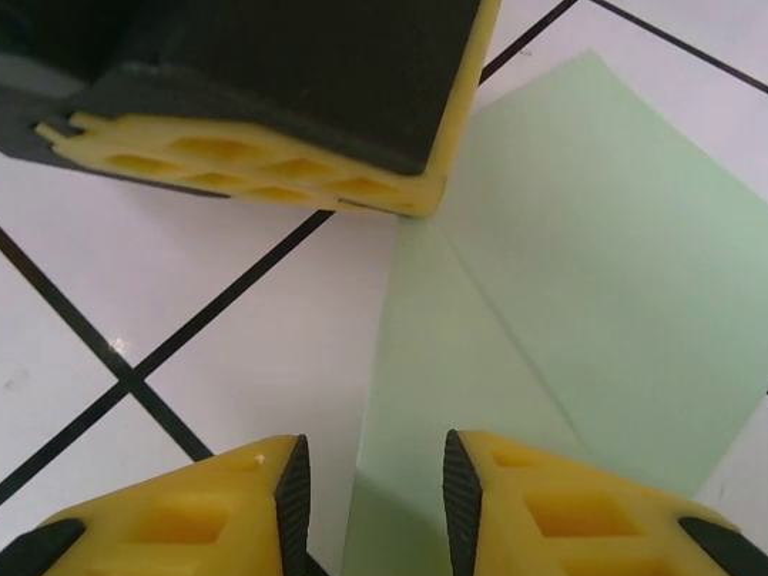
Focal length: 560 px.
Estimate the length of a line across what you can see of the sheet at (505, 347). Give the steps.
Physical size ~ 8.6 cm
Edge pixels: (391, 269), (705, 484)
Size in pixels = sqrt((705 - 391)**2 + (484 - 269)**2) = 381 px
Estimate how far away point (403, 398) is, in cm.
12.9
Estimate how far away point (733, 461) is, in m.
0.12
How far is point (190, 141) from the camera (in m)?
0.06
